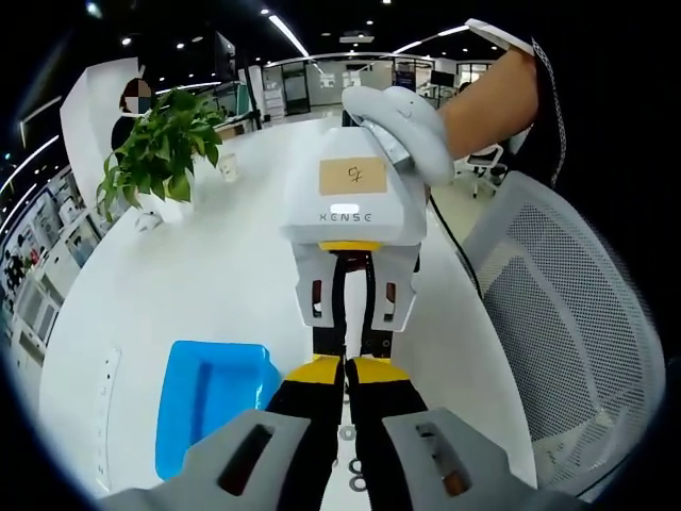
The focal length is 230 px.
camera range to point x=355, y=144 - 3.2in.
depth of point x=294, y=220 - 3.2in.
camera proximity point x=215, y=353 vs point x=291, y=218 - Point x=291, y=218.
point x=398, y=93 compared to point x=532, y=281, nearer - Point x=398, y=93.
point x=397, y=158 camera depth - 3.2in.
